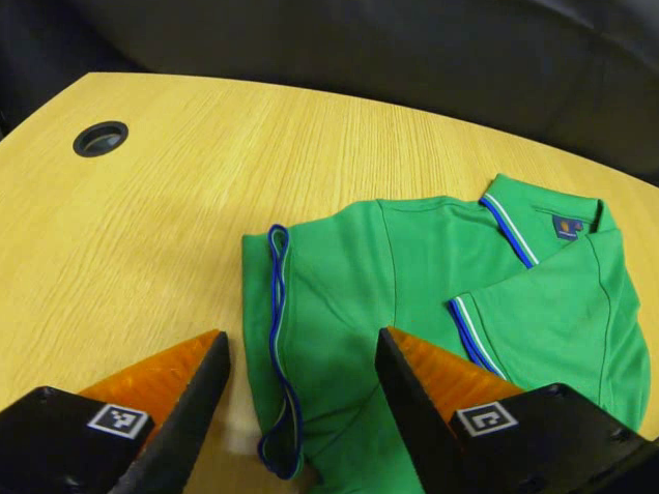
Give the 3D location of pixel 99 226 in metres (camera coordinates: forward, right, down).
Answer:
(0.188, -0.157, -0.011)

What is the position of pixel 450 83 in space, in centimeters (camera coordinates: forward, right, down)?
(30.2, 13.6, -19.6)

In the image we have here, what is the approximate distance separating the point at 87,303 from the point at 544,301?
289 millimetres

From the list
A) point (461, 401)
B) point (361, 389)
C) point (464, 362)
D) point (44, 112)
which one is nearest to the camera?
point (461, 401)

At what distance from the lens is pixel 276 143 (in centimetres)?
26.3

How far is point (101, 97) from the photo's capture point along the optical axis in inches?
10.95

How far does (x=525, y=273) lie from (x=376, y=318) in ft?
0.378

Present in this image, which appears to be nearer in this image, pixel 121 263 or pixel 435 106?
pixel 121 263

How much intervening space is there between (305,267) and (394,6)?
28.5 centimetres

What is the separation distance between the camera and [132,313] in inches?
6.30

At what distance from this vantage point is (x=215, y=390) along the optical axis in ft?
0.414

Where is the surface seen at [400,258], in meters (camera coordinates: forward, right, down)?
(0.205, 0.045, 0.009)

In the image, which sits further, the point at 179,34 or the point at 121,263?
the point at 179,34

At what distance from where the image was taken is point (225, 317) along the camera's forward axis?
172 mm

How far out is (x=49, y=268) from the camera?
0.524 feet

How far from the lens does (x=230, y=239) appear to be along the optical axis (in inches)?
7.99

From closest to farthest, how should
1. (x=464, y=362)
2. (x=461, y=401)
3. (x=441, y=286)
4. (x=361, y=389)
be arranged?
(x=461, y=401)
(x=464, y=362)
(x=361, y=389)
(x=441, y=286)

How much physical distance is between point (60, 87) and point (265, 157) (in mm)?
416

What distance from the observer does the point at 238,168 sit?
0.789 ft

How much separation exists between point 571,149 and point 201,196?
0.455 metres

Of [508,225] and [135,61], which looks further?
[135,61]

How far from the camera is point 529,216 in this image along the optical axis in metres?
0.239

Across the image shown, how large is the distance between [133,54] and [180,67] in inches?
2.90
